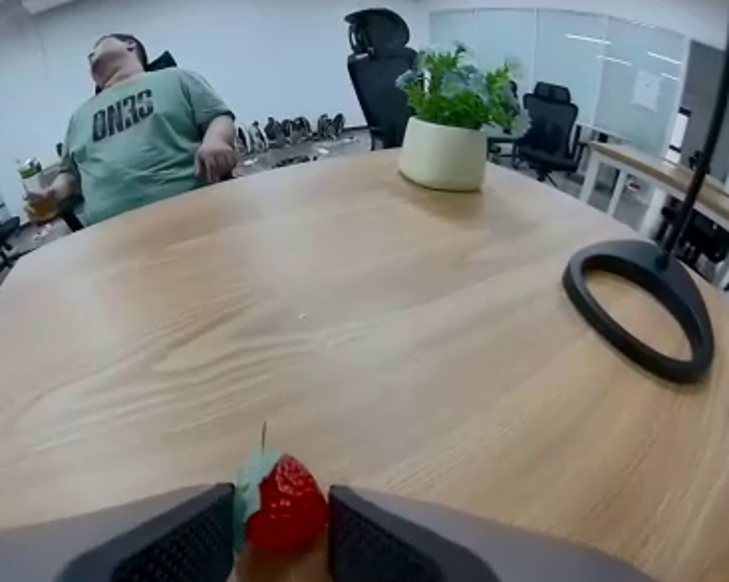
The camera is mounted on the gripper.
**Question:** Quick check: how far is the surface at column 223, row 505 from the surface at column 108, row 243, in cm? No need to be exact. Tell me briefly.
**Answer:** Best guess: 37 cm.

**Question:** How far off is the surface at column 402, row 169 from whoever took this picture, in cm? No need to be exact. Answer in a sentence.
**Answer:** The depth is 44 cm.

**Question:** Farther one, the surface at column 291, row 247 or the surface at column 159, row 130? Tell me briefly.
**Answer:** Looks like the surface at column 159, row 130.

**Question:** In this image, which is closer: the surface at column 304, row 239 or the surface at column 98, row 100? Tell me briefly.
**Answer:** The surface at column 304, row 239, it seems.

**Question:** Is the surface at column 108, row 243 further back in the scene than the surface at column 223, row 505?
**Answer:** Yes

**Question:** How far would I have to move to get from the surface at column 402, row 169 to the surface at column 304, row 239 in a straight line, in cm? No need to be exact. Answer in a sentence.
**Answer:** I get 23 cm.

